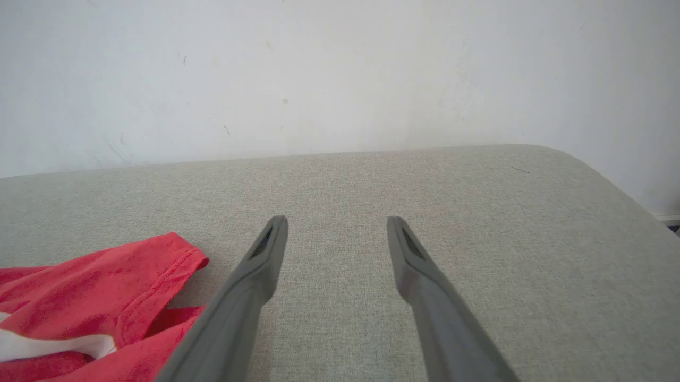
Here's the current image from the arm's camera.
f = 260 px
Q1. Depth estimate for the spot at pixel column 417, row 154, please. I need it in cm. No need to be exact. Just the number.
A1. 37

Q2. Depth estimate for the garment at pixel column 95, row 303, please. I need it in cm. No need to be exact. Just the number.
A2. 18

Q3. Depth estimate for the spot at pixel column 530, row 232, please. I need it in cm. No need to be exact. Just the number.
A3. 23

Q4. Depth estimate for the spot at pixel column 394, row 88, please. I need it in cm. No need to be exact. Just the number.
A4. 43

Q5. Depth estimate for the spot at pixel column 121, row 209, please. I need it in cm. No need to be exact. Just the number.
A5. 30

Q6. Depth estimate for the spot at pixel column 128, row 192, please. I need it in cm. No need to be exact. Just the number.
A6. 33

